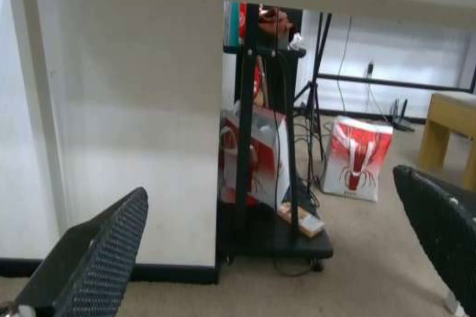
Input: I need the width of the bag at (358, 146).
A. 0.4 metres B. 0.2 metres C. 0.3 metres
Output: C
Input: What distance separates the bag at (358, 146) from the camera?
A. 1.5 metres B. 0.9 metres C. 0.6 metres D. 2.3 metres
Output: A
